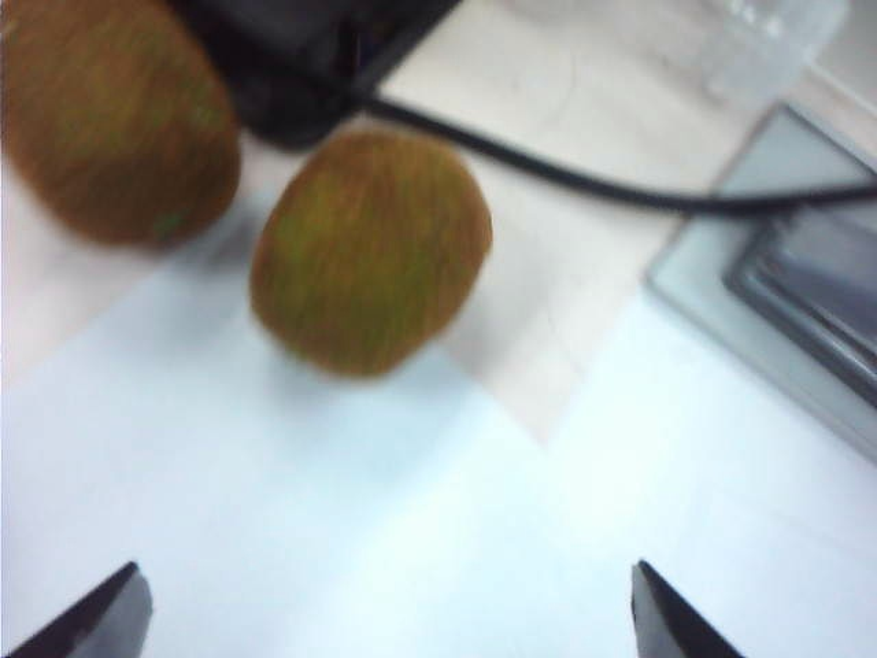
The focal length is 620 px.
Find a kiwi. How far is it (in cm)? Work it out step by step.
Position in the image: (373, 247)
Opposite edges: (301, 355), (442, 144)
Size in pixels = √((442 − 301)² + (355 − 144)²) = 254 px
True size ≈ 6.5 cm
Depth = focal length × true size / size in pixels = 620 × 6.5 / 254 = 15.9 cm
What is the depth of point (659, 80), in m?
0.222
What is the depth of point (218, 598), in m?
0.176
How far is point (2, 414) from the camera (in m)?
0.178
